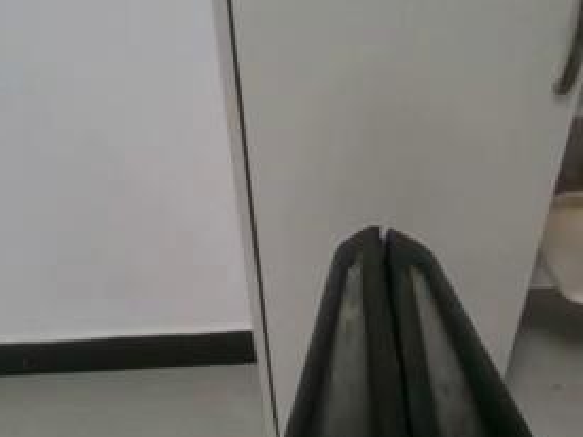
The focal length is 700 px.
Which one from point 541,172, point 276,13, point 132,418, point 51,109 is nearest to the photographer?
point 276,13

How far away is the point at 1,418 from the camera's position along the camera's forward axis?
1.08 meters

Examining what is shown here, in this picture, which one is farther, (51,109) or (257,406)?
(257,406)

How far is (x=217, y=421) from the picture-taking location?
1.06 meters

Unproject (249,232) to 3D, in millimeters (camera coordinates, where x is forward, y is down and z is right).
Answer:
(574, 12, -35)

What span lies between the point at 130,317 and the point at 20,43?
444 mm

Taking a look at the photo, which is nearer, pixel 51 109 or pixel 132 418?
pixel 51 109

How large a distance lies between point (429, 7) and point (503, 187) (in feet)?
0.58

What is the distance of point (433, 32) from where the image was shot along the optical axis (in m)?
0.48

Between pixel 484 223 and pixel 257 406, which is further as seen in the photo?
pixel 257 406

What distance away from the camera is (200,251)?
1.00 m

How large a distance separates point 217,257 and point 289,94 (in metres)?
0.53

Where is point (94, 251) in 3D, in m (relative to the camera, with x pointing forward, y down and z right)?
(0.989, 0.048, -0.276)

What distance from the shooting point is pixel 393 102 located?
0.52 m

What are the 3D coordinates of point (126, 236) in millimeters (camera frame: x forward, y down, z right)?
(974, 27, -227)

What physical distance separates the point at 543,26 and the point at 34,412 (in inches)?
37.04

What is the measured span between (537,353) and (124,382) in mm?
646

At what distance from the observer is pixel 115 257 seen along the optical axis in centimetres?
99.6

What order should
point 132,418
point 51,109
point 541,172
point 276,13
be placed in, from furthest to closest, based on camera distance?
1. point 132,418
2. point 51,109
3. point 541,172
4. point 276,13

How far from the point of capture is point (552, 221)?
2.625 ft

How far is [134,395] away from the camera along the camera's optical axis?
1.10m

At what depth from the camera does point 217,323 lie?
1.09 metres

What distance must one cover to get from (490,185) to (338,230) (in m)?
0.13
